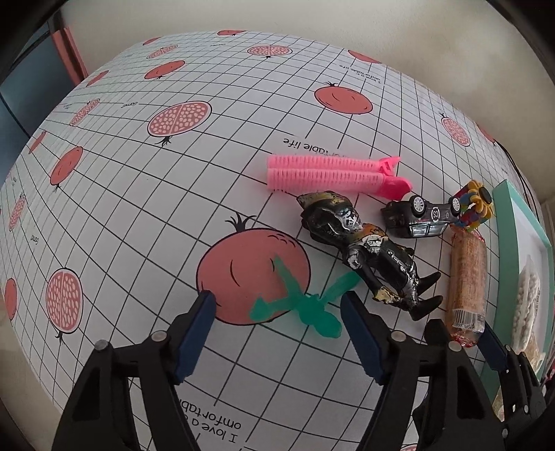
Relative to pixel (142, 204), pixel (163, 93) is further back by 5.5 cm.
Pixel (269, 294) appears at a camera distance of 12.7 cm.
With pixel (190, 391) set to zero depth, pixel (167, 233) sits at 3.4 cm.
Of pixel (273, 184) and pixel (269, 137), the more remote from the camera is pixel (269, 137).
